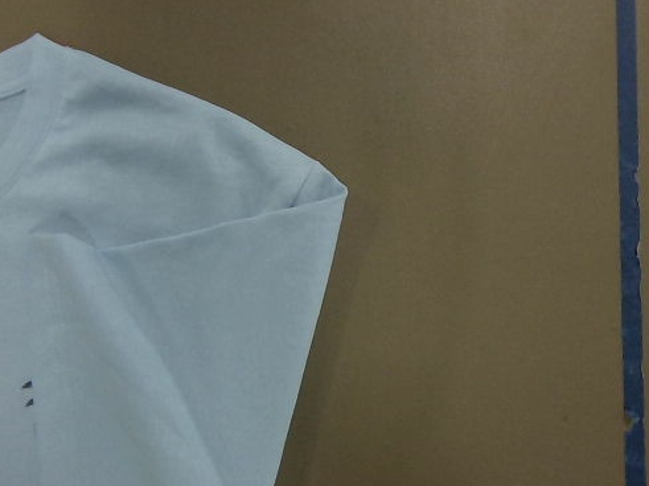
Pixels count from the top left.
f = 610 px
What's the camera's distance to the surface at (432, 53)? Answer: The camera is 319 millimeters from the surface at (432, 53).
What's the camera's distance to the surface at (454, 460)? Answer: The camera is 303 millimeters from the surface at (454, 460).
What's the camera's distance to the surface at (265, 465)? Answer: The camera is 308 millimeters from the surface at (265, 465).
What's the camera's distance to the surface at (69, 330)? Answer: The camera is 322 millimeters from the surface at (69, 330).
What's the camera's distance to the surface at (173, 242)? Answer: The camera is 323 millimeters from the surface at (173, 242).
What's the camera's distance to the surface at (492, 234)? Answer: The camera is 310 millimeters from the surface at (492, 234).
